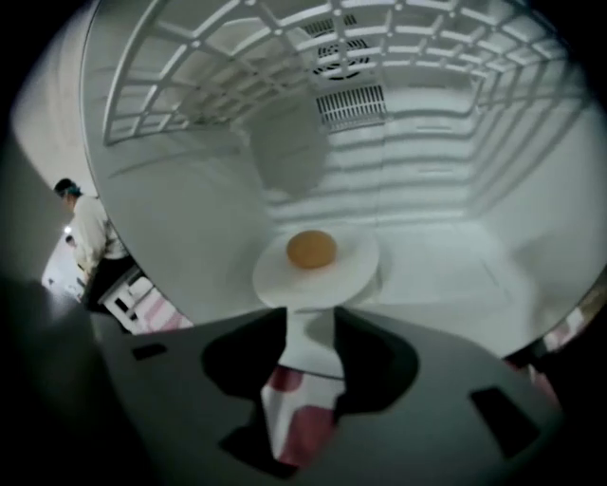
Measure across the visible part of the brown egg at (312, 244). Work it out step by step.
Real size: about 4.1 cm
Endpoints: (312, 230), (312, 269)
Size in the image = 269 - 230 = 39 px
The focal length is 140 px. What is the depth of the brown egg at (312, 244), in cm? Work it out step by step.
Distance from the camera = focal length * real size / size in the image = 140 * 4.1 / 39 = 14.7 cm
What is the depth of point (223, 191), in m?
0.16
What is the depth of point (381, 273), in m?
0.14
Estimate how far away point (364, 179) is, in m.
0.19
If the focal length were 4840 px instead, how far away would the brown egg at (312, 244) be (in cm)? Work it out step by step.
Distance from the camera = focal length * real size / size in the image = 4840 * 4.1 / 39 = 508.8 cm
